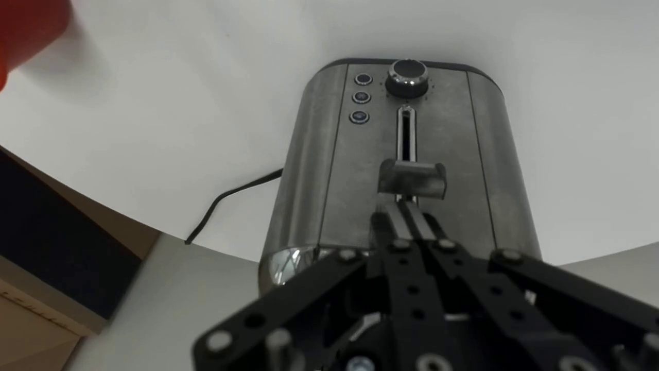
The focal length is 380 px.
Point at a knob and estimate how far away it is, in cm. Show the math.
Position in the image: (405, 84)
Endpoints: (386, 78), (427, 78)
Size in pixels = 427 - 386 = 41 px
Real size ≈ 2.6 cm
Distance = focal length · real size / size in pixels = 380 · 2.6 / 41 = 24.1 cm
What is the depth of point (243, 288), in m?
0.808
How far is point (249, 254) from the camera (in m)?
0.496
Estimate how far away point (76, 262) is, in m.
0.779
